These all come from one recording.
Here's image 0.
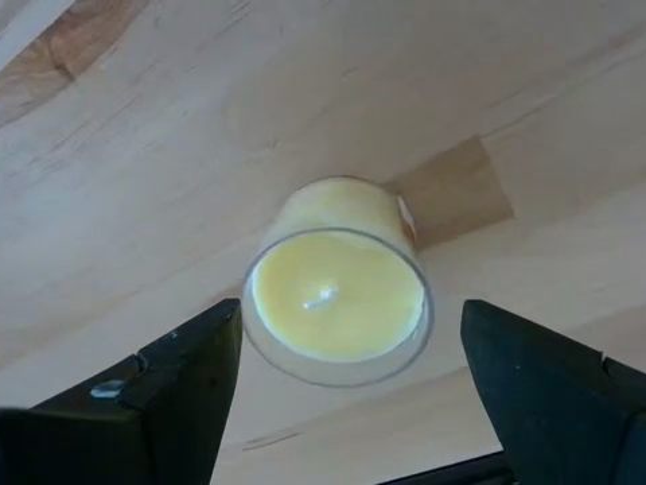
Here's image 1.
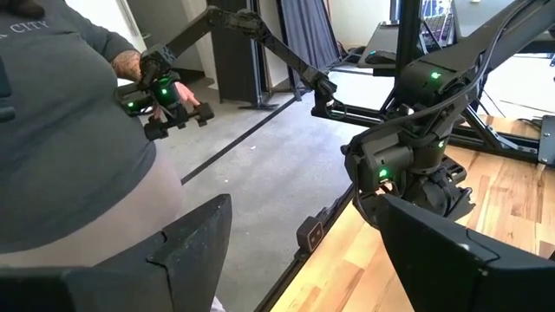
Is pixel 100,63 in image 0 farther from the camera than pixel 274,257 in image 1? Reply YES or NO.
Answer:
NO
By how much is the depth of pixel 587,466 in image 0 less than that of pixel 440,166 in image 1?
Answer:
32.9 cm
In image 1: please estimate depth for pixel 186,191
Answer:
204.7 cm
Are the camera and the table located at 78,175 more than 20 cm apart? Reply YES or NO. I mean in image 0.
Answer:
NO
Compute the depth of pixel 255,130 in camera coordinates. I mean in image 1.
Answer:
260.3 cm
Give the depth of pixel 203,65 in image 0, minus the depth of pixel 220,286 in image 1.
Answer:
-126.9 cm
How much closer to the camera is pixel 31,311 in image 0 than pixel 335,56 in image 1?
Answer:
335.1 cm
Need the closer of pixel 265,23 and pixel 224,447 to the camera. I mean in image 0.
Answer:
Pixel 265,23
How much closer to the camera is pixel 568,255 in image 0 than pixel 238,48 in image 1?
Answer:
261.0 cm
